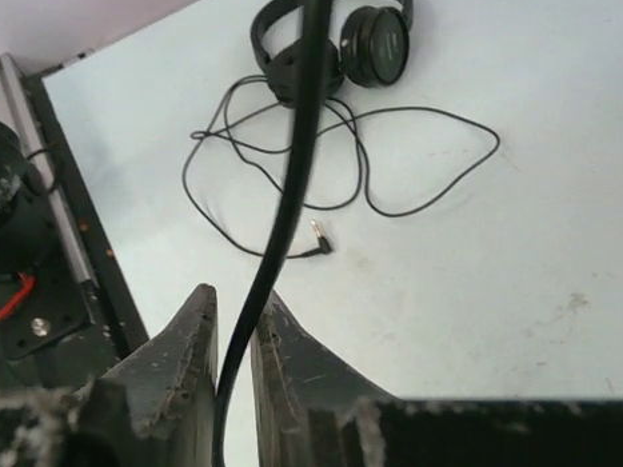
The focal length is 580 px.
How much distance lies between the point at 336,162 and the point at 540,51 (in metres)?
0.209

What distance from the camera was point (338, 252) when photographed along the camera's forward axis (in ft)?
1.460

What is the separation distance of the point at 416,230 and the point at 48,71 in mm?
482

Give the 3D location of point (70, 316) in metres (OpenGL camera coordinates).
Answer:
(-0.189, -0.066, -0.429)

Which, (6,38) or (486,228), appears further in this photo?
(6,38)

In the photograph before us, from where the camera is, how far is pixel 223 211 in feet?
1.574

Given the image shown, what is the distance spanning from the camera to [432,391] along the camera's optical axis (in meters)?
0.381

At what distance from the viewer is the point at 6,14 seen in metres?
0.619

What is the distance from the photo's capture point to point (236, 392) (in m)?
0.394

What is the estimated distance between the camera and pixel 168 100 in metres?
0.564

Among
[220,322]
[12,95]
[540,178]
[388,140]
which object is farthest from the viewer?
[12,95]

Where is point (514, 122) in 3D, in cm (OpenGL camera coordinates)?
(16.3, 9.1, -49.3)

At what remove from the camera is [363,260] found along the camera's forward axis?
17.27 inches

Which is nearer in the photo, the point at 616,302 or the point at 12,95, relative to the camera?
the point at 616,302

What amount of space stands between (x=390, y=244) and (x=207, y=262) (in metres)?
0.142

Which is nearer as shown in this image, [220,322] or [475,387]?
[475,387]

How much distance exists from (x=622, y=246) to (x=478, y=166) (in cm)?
11.4

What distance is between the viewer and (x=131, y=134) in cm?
54.6

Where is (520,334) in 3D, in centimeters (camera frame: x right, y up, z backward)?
(13.4, -6.6, -39.5)

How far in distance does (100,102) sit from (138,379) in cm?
55.4

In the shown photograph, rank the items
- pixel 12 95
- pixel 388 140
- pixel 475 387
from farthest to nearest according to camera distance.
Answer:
pixel 12 95
pixel 388 140
pixel 475 387

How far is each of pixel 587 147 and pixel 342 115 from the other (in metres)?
0.195

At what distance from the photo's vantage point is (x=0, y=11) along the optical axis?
614mm
